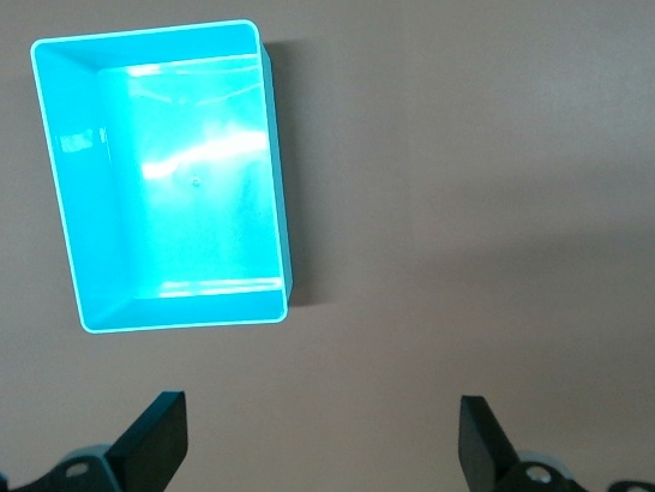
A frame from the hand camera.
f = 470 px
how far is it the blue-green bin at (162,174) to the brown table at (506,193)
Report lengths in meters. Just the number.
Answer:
0.440
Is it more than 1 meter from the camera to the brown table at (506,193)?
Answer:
no
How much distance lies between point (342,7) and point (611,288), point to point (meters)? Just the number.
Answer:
0.492
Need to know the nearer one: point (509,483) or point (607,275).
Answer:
point (509,483)
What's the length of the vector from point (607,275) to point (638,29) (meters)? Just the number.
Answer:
0.301
